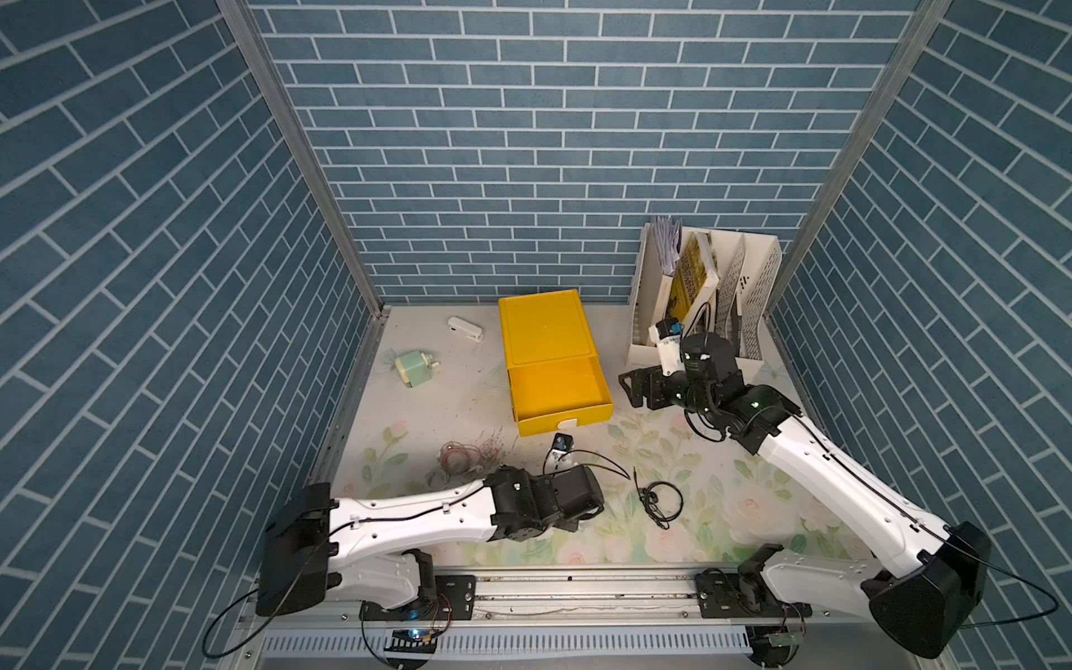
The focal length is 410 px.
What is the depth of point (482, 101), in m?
0.833
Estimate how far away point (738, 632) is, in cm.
72.3
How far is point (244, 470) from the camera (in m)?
0.741
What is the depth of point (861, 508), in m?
0.438
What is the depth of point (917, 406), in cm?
75.5
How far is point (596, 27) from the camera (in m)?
0.740
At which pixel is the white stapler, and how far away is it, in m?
(456, 325), 1.151 m
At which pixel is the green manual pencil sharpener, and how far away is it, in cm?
(415, 367), 99.7 cm
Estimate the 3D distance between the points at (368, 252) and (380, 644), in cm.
89.7
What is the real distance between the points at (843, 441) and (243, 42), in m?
1.465
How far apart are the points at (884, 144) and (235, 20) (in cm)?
123.8
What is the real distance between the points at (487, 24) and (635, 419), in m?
0.858
